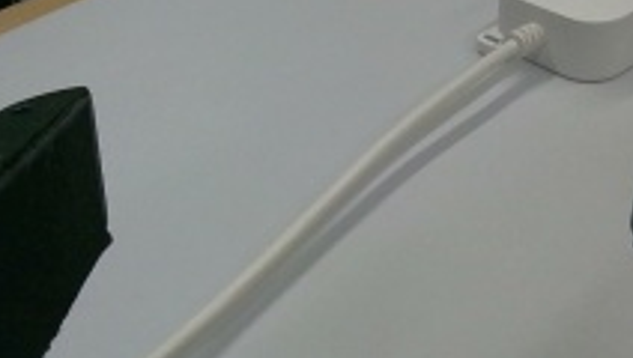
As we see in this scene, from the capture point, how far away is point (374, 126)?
0.297 metres

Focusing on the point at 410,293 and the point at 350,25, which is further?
the point at 350,25

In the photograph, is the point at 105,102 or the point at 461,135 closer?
the point at 461,135

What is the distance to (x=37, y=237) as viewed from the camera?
83mm

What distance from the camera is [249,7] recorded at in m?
0.423

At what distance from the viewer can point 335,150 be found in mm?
288

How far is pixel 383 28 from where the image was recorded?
36.6 centimetres

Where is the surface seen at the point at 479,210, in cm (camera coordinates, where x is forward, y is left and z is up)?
(24.4, -6.1, -1.2)

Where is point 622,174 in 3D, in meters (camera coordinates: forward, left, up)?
(0.245, -0.116, 0.002)

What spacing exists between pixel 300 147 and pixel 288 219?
0.153 ft

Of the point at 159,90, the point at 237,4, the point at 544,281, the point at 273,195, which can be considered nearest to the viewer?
the point at 544,281

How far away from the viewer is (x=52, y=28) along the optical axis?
45.0 cm

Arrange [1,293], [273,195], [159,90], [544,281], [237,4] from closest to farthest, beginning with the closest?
[1,293] → [544,281] → [273,195] → [159,90] → [237,4]

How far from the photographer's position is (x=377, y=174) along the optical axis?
270mm

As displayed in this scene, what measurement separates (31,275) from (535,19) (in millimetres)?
268

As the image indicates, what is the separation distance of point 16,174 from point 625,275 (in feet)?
0.631

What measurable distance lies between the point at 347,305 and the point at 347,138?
0.312 feet

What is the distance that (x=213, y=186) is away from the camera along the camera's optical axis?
28.5 cm

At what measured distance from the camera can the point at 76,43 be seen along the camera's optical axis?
42.5cm

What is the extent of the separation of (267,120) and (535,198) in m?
0.134

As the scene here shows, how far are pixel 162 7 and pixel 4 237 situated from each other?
399 mm

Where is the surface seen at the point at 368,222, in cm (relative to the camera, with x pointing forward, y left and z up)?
(25.0, -2.0, -1.6)
